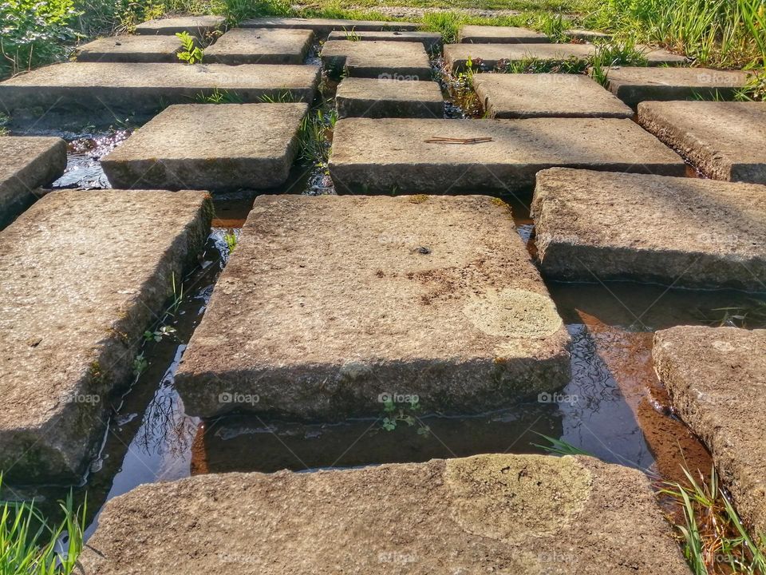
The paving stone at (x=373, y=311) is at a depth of 56.2 inches.
